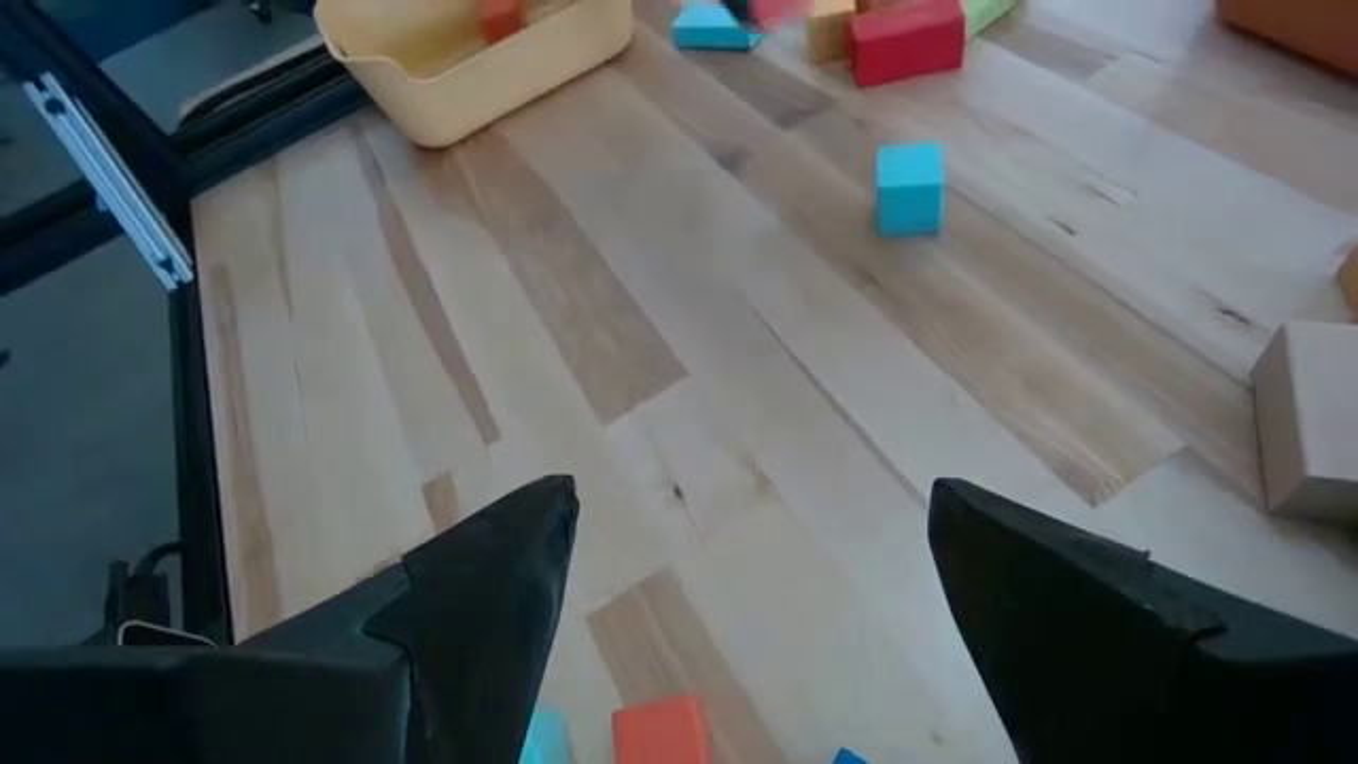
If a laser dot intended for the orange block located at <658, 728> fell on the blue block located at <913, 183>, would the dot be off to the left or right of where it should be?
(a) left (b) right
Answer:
(b) right
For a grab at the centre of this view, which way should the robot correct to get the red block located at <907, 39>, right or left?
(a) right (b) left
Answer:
(a) right
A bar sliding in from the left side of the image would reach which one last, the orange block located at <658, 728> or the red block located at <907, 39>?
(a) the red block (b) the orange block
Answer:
(a) the red block
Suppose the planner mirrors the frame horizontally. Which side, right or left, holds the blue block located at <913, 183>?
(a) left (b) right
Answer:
(a) left
